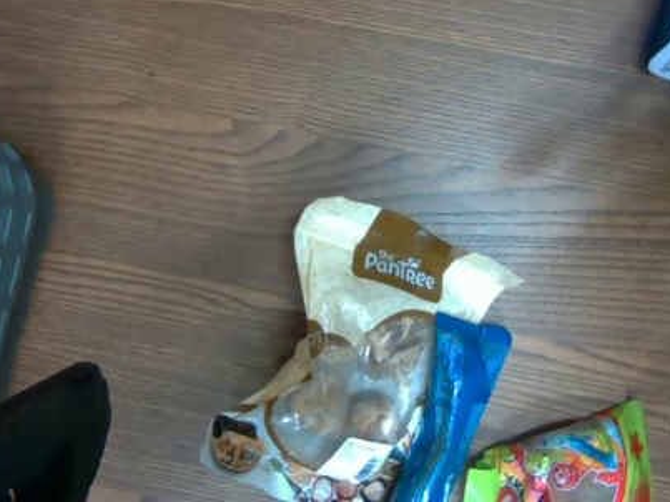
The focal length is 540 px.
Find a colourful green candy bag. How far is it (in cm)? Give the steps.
Position in the image: (581, 462)
Endpoints: (486, 451), (647, 451)
Span in the image = 647 - 486 = 161 px
Physical span ~ 11.7 cm
Distance from the camera = focal length * physical span / span in the image = 540 * 11.7 / 161 = 39.2 cm
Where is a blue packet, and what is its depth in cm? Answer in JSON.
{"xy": [471, 344], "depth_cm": 37.8}
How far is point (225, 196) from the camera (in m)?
0.411
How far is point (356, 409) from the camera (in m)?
0.354
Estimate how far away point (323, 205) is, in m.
0.385
